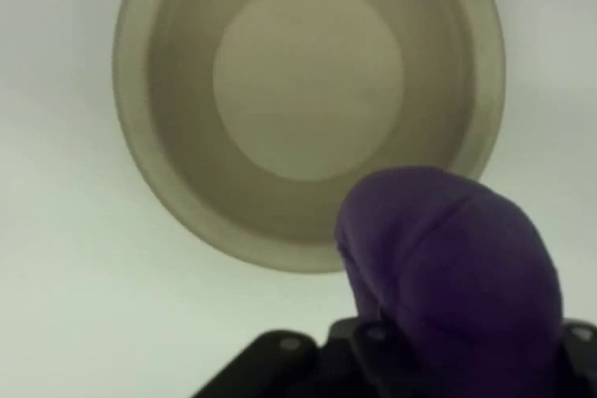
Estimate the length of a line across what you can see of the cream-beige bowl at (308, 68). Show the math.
True span: about 15.5 cm
Edges: (118, 109), (501, 109)
Span in pixels = 501 - 118 = 383 px
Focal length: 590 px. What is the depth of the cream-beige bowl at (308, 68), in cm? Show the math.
Distance from the camera = focal length * true span / span in pixels = 590 * 15.5 / 383 = 23.9 cm
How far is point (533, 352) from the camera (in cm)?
12.5
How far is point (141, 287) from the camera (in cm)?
28.1
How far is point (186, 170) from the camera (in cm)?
24.4
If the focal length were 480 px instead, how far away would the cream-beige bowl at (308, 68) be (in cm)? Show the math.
Distance from the camera = focal length * true span / span in pixels = 480 * 15.5 / 383 = 19.4 cm
